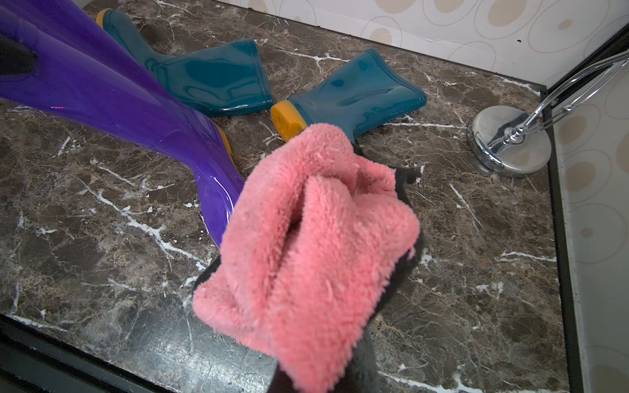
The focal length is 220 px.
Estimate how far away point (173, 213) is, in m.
0.37
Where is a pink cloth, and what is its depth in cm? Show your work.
Position in the image: (322, 228)
Opposite edges: (233, 212), (381, 293)
Apparent span = √((381 - 233)² + (293 - 212)²) = 169 px
True span ≈ 5.7 cm
Distance = focal length · true span / apparent span = 220 · 5.7 / 169 = 7.4 cm
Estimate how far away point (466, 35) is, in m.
0.50
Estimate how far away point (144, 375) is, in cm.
28.9
